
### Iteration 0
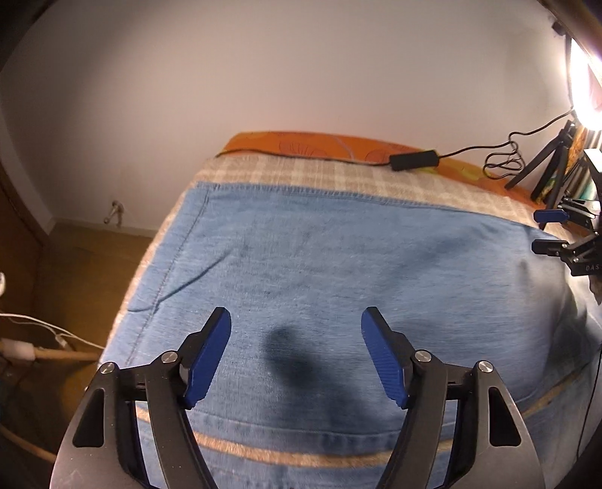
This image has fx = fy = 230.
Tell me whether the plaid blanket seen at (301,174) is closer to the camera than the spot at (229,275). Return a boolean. False
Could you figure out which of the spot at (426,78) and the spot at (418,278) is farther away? The spot at (426,78).
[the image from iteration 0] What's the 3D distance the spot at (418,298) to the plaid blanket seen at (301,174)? Roughly 17.7 centimeters in a straight line.
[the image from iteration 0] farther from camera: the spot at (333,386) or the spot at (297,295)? Probably the spot at (297,295).

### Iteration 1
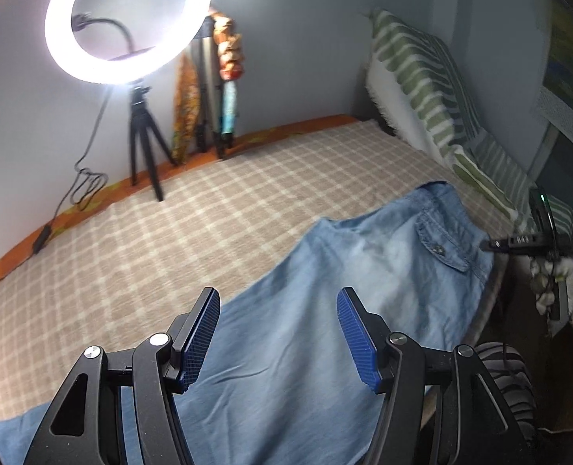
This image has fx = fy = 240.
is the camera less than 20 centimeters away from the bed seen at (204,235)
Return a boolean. False
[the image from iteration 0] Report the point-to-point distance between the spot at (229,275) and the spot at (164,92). About 36.3 centimeters apart.
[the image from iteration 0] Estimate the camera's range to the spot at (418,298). 15.7 centimeters or so.
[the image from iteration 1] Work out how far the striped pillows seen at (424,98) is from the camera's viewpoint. Depth: 52.3 centimeters.
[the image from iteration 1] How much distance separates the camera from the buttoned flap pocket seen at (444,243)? Somewhere near 30.5 centimeters.
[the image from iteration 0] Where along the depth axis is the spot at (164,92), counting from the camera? Close to 28.6 centimeters.
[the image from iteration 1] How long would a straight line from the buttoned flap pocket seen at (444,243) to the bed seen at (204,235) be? It's about 35.8 centimeters.
